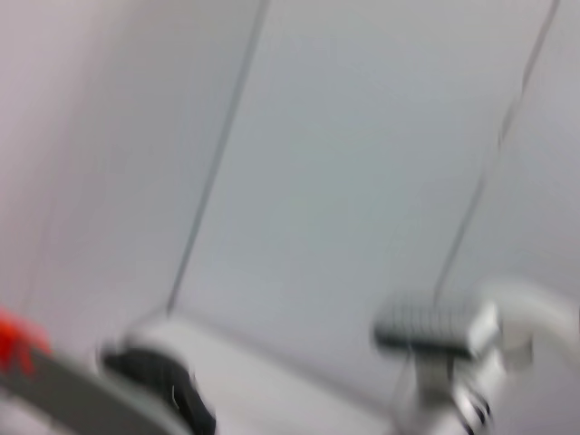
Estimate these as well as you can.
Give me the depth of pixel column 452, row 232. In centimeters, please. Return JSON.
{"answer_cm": 81.2}
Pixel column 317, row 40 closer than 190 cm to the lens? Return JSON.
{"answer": true}
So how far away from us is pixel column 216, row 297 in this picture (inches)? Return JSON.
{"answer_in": 35.4}
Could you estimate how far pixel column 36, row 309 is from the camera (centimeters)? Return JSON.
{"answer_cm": 57.2}
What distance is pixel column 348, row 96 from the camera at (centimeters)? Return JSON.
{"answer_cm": 80.1}
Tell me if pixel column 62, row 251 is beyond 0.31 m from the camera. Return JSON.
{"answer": true}
